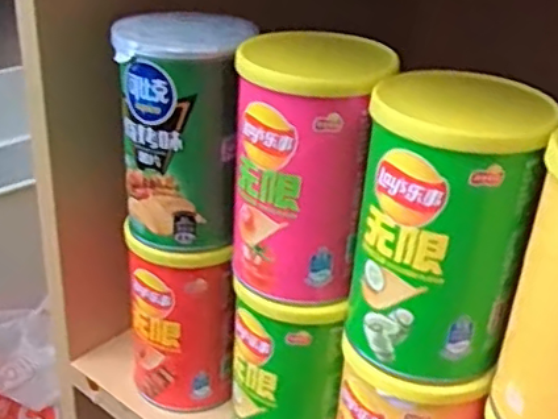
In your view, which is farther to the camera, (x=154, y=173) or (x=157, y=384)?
(x=157, y=384)

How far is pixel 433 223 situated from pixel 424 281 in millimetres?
26

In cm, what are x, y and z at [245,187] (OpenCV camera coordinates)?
(-1.6, -1.0, 34.1)

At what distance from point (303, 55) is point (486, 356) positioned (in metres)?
0.15

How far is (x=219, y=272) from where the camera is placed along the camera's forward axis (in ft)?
1.31

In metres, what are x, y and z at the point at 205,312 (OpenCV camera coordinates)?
(-0.041, 0.058, 0.412)

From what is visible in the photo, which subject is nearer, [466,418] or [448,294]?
[448,294]

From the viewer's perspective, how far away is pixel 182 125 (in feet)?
1.16

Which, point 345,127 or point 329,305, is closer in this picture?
point 345,127

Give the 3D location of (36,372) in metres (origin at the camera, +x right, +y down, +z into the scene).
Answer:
(-0.271, 0.182, 0.813)

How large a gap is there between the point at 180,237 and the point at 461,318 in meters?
0.15

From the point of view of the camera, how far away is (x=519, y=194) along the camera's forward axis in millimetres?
274

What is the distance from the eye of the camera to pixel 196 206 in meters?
0.37

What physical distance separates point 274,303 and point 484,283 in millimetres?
106

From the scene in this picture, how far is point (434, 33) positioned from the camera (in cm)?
61.3

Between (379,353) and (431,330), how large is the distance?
2.7 centimetres

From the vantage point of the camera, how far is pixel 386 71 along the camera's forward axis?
12.35 inches

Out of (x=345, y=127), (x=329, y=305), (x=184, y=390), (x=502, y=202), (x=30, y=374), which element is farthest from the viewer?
(x=30, y=374)

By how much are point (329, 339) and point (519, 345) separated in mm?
103

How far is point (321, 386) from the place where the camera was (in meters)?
0.37

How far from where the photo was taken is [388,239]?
29.1 centimetres

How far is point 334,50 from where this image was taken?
1.049 ft

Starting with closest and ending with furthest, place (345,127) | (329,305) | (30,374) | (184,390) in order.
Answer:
(345,127) < (329,305) < (184,390) < (30,374)
